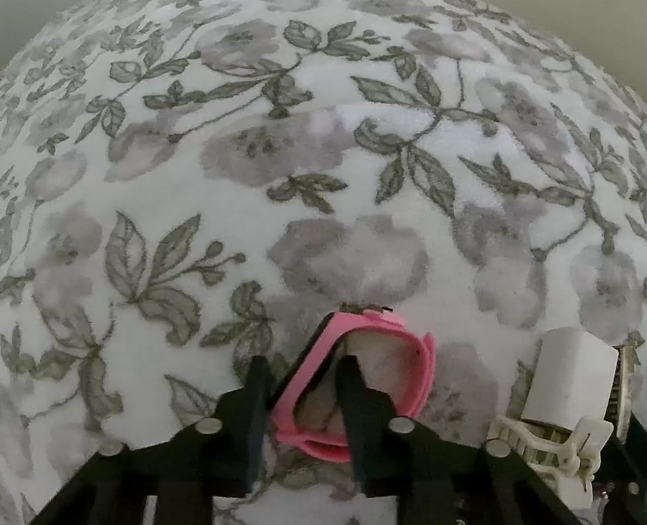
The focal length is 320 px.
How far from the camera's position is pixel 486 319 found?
0.422ft

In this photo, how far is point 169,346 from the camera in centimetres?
12.5

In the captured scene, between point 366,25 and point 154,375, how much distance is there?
267 millimetres

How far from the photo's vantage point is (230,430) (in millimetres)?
73

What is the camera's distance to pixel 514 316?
0.129 meters

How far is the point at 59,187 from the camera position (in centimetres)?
15.5

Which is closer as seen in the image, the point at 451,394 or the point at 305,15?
the point at 451,394

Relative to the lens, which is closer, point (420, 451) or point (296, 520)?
point (420, 451)

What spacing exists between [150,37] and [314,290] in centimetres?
27.4

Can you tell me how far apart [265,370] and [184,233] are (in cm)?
7.6

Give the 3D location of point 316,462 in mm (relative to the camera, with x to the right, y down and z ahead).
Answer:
(-2, 79, 111)

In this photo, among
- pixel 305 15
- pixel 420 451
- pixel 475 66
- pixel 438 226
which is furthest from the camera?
pixel 305 15

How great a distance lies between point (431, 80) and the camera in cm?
17.5

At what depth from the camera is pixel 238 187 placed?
0.149m

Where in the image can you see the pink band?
[412, 369]

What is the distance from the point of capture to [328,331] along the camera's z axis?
0.108 m

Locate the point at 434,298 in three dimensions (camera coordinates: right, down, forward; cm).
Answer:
(4.8, 1.5, 13.2)

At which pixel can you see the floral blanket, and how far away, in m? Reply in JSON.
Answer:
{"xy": [249, 143], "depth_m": 0.157}

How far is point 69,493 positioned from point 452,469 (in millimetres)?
86
